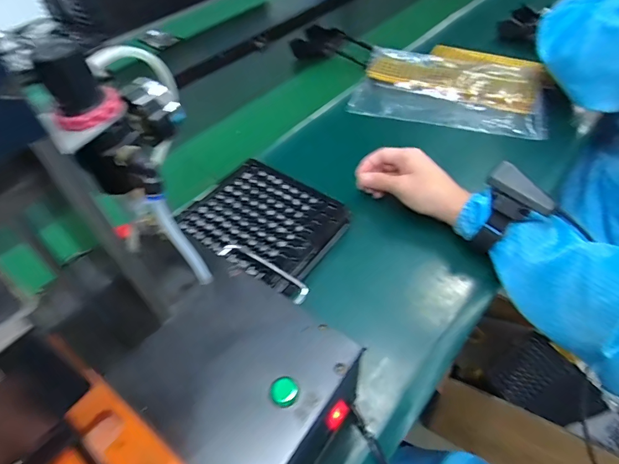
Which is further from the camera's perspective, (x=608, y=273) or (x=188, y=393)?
(x=608, y=273)

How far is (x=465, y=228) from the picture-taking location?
0.427 m

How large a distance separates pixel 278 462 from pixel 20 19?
2724 mm

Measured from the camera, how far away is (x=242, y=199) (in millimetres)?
480

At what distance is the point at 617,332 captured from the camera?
13.95 inches

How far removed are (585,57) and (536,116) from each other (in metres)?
0.093

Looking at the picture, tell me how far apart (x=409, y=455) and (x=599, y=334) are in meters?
0.347

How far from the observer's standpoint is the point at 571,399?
82.9 cm

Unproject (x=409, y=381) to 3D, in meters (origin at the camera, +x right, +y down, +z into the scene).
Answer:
(0.091, 0.136, 0.368)

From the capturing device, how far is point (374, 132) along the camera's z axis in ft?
2.163

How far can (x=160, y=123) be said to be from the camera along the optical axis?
0.252 m

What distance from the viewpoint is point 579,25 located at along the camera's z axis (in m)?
0.519

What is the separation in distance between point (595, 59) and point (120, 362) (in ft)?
2.161

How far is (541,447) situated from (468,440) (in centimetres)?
19.4

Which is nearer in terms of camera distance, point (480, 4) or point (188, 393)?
point (188, 393)

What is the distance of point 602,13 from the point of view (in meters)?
0.494

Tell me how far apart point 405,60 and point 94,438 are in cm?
69.3

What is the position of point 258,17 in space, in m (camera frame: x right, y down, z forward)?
(-0.165, -0.691, 1.240)

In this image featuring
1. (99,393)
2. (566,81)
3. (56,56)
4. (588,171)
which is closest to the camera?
(56,56)

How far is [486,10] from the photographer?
0.871 m

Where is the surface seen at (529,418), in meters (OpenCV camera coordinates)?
(0.386, 0.328, 0.712)

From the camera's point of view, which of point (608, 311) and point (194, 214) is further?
point (194, 214)

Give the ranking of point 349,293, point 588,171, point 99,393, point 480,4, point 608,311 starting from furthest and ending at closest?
point 480,4
point 588,171
point 349,293
point 608,311
point 99,393
